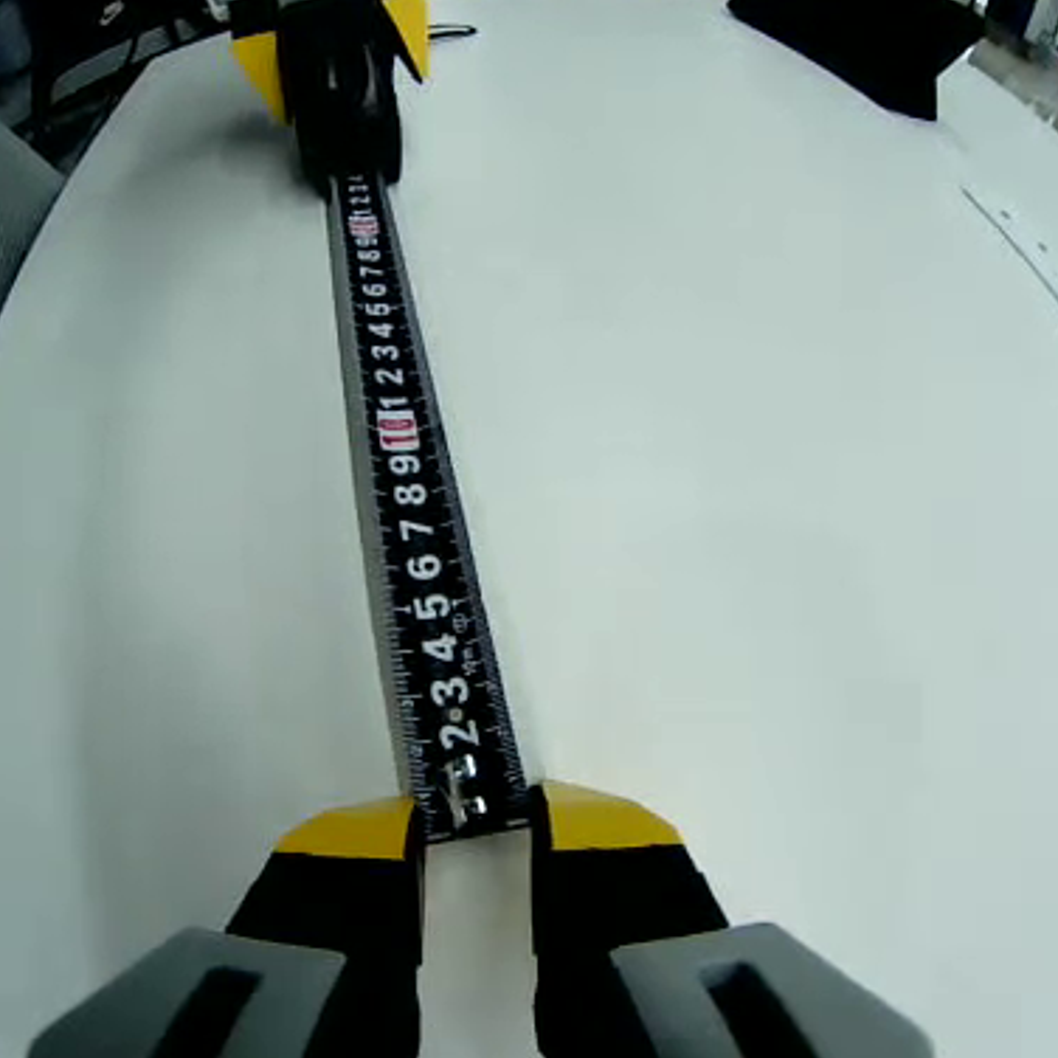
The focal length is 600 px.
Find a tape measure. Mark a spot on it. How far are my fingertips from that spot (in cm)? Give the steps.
Where the fingertips would meet: at (474, 786), depth: about 12.5 cm
Tape measure: at (465, 772), depth: about 11.5 cm
Ahead = object depth - fingertip depth = 11.5 - 12.5 = -1.0 cm
Right of the fingertips: about -0.2 cm
Down from the fingertips: about -0.9 cm
Straight-line distance = sqrt(ahead^2 + right^2 + down^2) = sqrt((-1.0)^2 + (-0.2)^2 + (-0.9)^2) = 1.4 cm
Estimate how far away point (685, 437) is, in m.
0.167
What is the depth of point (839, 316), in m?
0.189
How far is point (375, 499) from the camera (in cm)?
15.0
